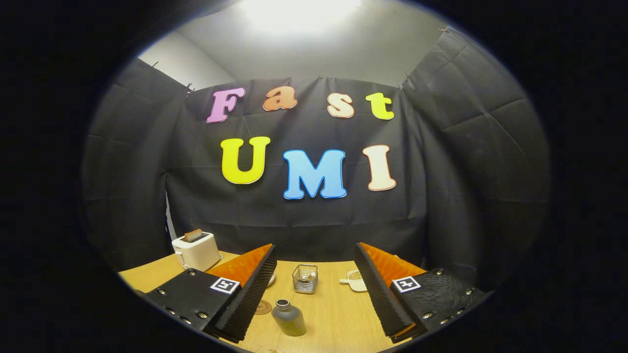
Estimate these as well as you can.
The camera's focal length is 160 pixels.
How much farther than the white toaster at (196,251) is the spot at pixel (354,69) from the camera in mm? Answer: 605 mm.
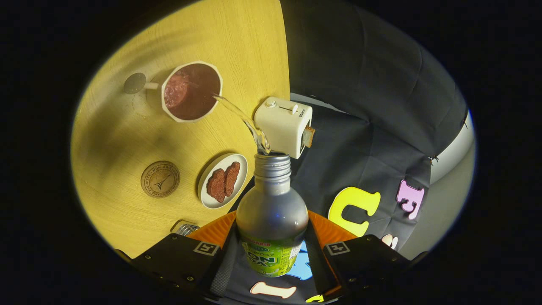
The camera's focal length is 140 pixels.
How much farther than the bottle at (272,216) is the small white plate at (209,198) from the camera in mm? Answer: 274 mm.
